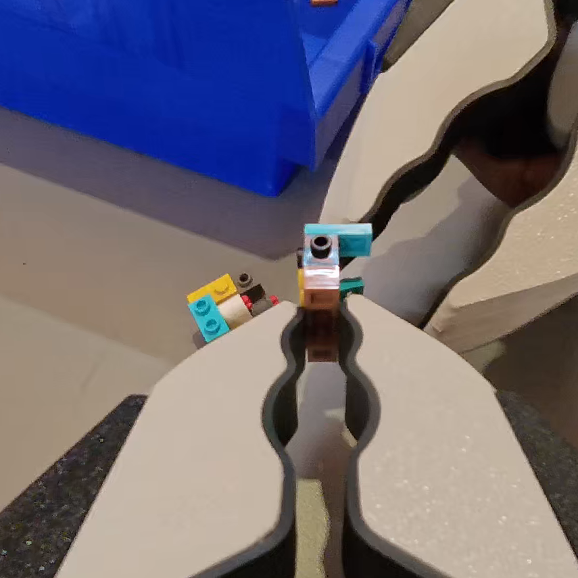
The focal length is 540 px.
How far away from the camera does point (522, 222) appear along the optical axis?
12.8cm

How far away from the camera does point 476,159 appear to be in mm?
184

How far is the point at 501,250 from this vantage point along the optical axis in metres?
0.13

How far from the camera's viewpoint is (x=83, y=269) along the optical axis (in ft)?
0.71

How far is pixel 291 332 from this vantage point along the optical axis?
0.12 m

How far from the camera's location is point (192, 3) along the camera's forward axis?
0.603 feet

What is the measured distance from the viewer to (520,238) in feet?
0.42

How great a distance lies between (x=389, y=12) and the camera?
253 millimetres
